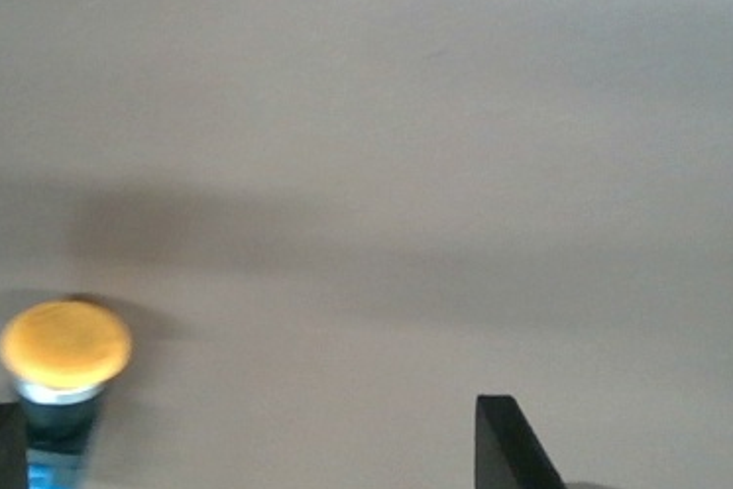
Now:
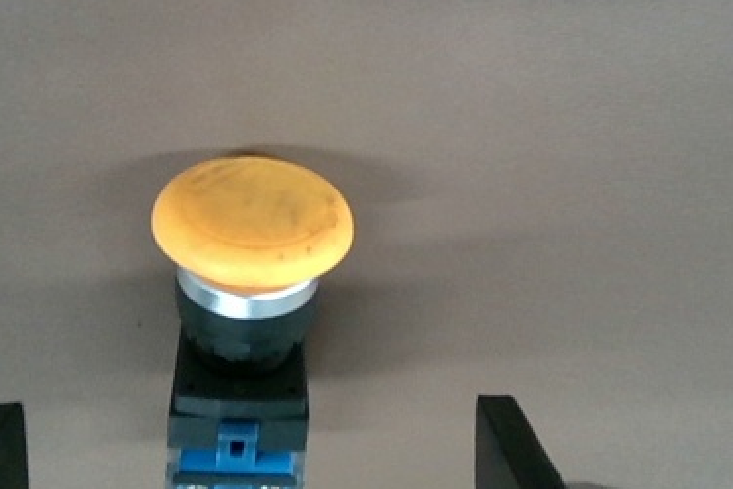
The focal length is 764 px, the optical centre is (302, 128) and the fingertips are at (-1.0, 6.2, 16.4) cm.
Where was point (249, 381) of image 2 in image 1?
[50, 441]
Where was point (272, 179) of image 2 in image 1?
[83, 321]
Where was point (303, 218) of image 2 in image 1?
[95, 349]
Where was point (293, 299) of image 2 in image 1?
[85, 394]
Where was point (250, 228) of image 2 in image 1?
[61, 352]
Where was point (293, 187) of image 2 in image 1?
[96, 327]
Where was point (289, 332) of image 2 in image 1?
[79, 414]
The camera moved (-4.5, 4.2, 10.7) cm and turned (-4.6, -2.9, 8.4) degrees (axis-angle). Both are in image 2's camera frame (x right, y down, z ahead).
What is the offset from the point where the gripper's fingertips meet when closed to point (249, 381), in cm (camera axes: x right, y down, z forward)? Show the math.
In image 1: (50, 441)
Lens distortion: small
Without the rotation = (50, 441) rotated by (4.6, 2.9, -8.4) degrees = (141, 397)
Disparity in x = 141 - 249 = -108 px
Pixels from centre = 141 - 302 = -161 px
Depth = (focal length * move right - pixels from centre * move ahead) / disparity = (764 * (-4.5) - (-161) * 10.7) / (-108) = (-3438 - (-1722.7)) / (-108) = -1715.3 / (-108) = 15.9 cm
Right of the camera = (x - centre x) * depth / focal length = (249 - 302) * 15.9 / 764 = -1.1 cm
Down from the camera = (y - centre y) * depth / focal length = (381 - 128) * 15.9 / 764 = 5.3 cm
Offset = (right, down, depth) - fingertips = (-1.1, 5.3, 15.9) - (-1.0, 6.2, 16.4) = (-0.1, -0.9, -0.5) cm
Between the fingers? yes
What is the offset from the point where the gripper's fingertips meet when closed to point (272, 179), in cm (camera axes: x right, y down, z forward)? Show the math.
In image 1: (83, 321)
Lens distortion: small
Without the rotation = (83, 321) rotated by (4.6, 2.9, -8.4) degrees = (153, 281)
Disparity in x = 153 - 272 = -119 px
Pixels from centre = 153 - 302 = -149 px
Depth = (focal length * move right - pixels from centre * move ahead) / disparity = (764 * (-4.5) - (-149) * 10.7) / (-119) = (-3438 - (-1594.3)) / (-119) = -1843.7 / (-119) = 15.5 cm
Right of the camera = (x - centre x) * depth / focal length = (272 - 302) * 15.5 / 764 = -0.6 cm
Down from the camera = (y - centre y) * depth / focal length = (179 - 128) * 15.5 / 764 = 1.0 cm
Offset = (right, down, depth) - fingertips = (-0.6, 1.0, 15.5) - (-1.0, 6.2, 16.4) = (0.4, -5.2, -0.9) cm
Between the fingers? no
